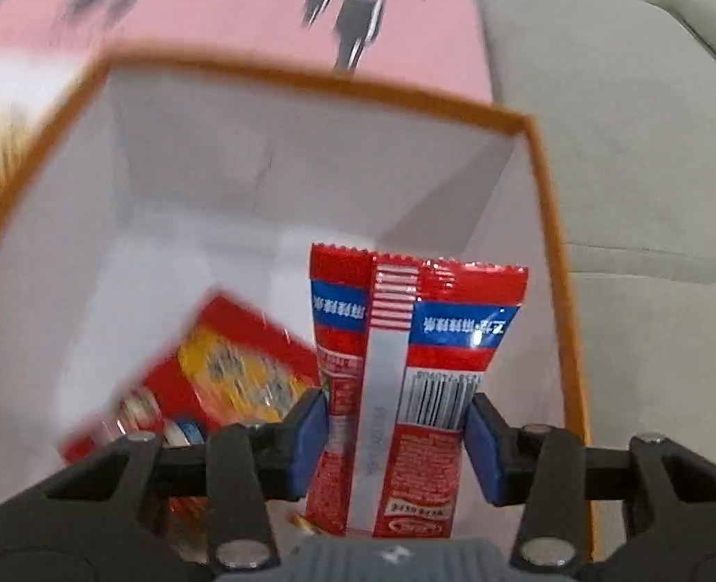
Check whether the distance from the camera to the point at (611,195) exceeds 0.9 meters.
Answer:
no
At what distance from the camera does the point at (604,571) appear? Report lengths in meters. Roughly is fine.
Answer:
0.05 meters
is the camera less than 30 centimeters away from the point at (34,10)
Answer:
no
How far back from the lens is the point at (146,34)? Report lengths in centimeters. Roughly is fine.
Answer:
42 centimeters
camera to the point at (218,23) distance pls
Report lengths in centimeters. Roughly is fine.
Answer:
45 centimeters
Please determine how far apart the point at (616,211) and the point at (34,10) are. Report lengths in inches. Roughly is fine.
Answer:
25 inches
